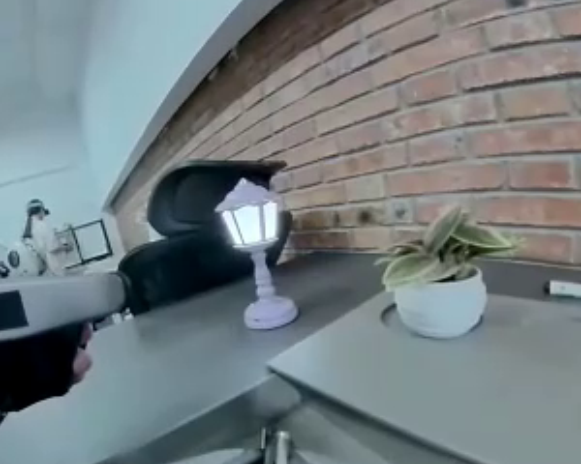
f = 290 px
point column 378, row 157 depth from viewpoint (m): 0.635
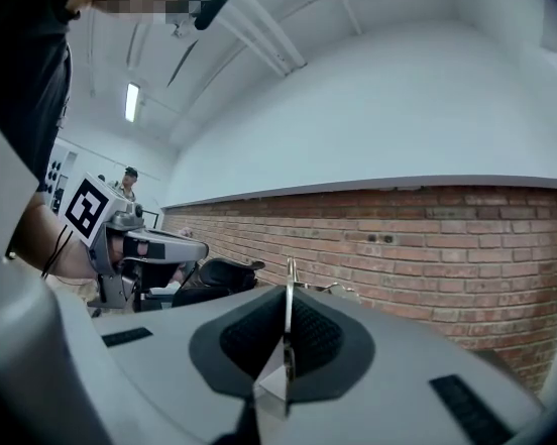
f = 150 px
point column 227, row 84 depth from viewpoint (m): 1.588
